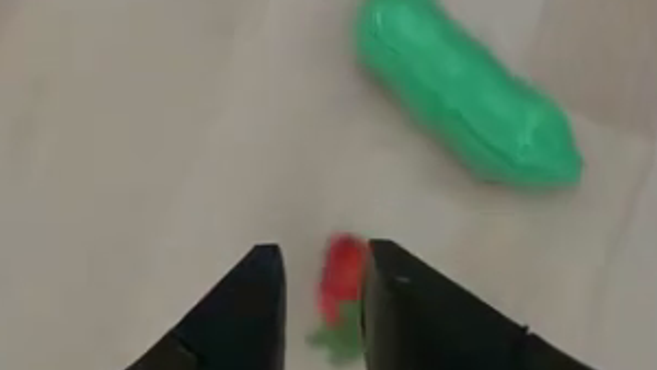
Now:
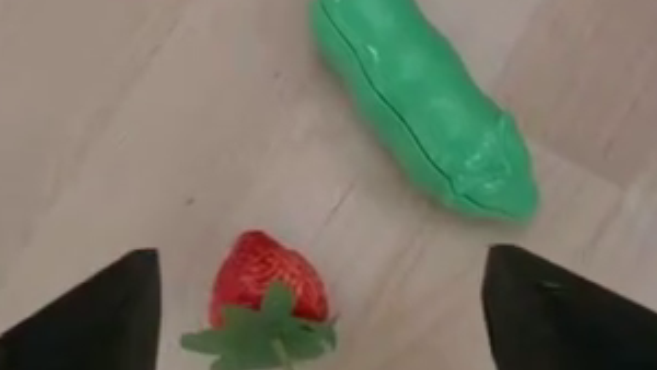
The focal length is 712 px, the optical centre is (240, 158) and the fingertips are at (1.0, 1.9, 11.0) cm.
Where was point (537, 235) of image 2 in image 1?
[587, 192]
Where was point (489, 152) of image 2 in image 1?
[535, 129]
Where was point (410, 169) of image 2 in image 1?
[469, 155]
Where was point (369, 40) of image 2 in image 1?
[414, 54]
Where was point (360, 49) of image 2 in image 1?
[409, 62]
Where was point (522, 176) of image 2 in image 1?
[567, 145]
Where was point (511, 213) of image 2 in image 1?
[562, 178]
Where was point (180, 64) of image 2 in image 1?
[247, 96]
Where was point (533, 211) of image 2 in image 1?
[580, 172]
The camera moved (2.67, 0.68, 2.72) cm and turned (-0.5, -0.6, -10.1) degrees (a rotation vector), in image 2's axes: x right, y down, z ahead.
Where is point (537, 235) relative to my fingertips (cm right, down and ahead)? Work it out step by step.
Match in image 1: (587, 192)
Lens distortion: small
Without the rotation = (587, 192) rotated by (0.5, 0.6, 10.1) degrees = (585, 247)
Disparity in x = 585 - 537 = 48 px
Pixels from centre = 585 - 240 = 345 px
Depth = (focal length * move right - pixels from centre * move ahead) / disparity = (712 * 2.67 - 345 * 2.72) / 48 = (1901.04 - 938.4) / 48 = 962.64 / 48 = 20.1 cm
Right of the camera = (x - centre x) * depth / focal length = (537 - 240) * 20.1 / 712 = 8.4 cm
Down from the camera = (y - centre y) * depth / focal length = (235 - 158) * 20.1 / 712 = 2.2 cm
Offset = (right, down, depth) - fingertips = (8.4, 2.2, 20.1) - (1.0, 1.9, 11.0) = (7.4, 0.3, 9.1) cm
Would closing now pinch that exact spot? no
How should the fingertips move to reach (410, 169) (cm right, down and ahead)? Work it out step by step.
Match in image 1: (469, 155)
Lens distortion: small
Without the rotation = (469, 155) rotated by (0.5, 0.6, 10.1) degrees = (475, 190)
Disparity in x = 475 - 410 = 65 px
Pixels from centre = 475 - 240 = 235 px
Depth = (focal length * move right - pixels from centre * move ahead) / disparity = (712 * 2.67 - 235 * 2.72) / 65 = (1901.04 - 639.2) / 65 = 1261.84 / 65 = 19.4 cm
Right of the camera = (x - centre x) * depth / focal length = (410 - 240) * 19.4 / 712 = 4.6 cm
Down from the camera = (y - centre y) * depth / focal length = (169 - 158) * 19.4 / 712 = 0.3 cm
Offset = (right, down, depth) - fingertips = (4.6, 0.3, 19.4) - (1.0, 1.9, 11.0) = (3.6, -1.6, 8.4) cm
Would closing now pinch that exact spot? no
